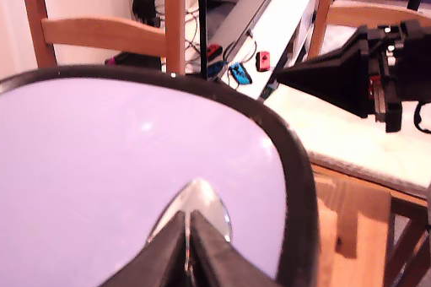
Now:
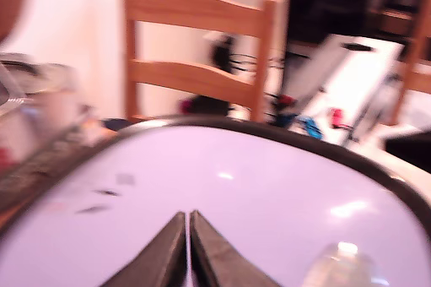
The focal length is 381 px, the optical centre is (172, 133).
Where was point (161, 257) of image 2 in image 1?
on the gripper
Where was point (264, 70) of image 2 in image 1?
[179, 17]
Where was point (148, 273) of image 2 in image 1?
on the gripper
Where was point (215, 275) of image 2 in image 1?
on the gripper
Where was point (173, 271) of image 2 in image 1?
on the gripper
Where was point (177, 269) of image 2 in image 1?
on the gripper
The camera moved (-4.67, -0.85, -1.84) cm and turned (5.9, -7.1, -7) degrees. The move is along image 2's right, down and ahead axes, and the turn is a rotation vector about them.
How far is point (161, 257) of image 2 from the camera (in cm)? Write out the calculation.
Same point in image 1: it moves with the camera, so can't triangulate
Depth by eye ≈ 9.7 cm
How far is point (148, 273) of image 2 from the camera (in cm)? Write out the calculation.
Same point in image 1: it moves with the camera, so can't triangulate
Depth by eye ≈ 8.9 cm
